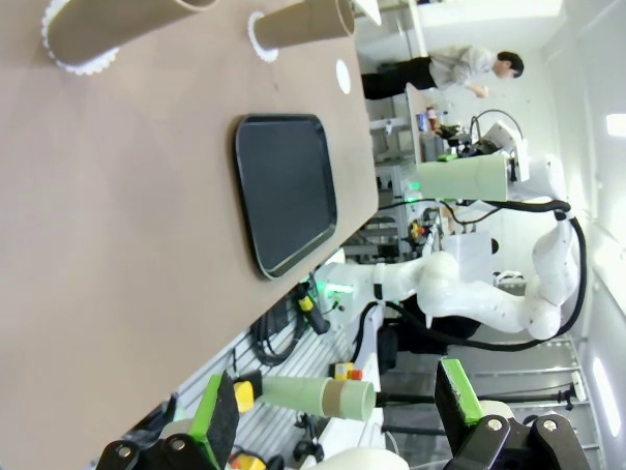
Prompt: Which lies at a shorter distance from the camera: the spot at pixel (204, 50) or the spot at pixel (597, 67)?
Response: The spot at pixel (204, 50) sits closer.

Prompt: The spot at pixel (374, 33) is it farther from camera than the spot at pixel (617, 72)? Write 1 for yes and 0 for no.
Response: 1

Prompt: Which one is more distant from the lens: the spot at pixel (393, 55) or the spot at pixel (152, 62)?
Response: The spot at pixel (393, 55), I'd say.

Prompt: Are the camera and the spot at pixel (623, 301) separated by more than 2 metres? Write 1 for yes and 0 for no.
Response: 1

